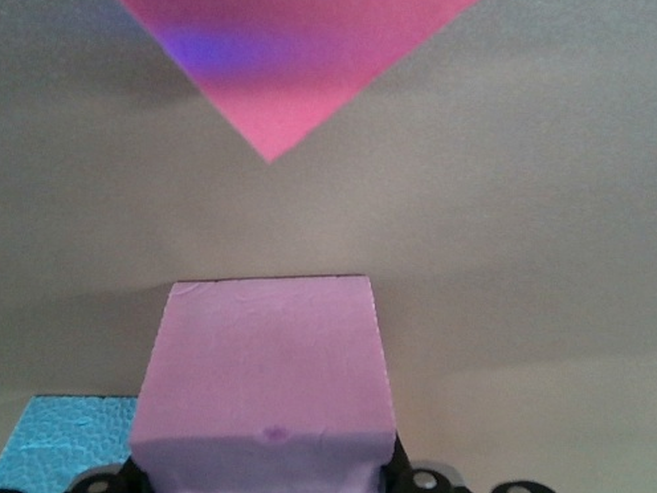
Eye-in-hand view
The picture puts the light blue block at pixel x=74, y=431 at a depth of 17.3 cm.
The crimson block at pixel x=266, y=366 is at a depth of 12.7 cm.
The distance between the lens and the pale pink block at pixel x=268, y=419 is 11.4 cm.
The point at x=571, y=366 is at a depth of 19.5 cm.
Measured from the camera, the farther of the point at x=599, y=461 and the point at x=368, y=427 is the point at x=599, y=461.
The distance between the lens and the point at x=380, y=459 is 11.7 cm.
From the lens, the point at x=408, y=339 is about 18.3 cm away.
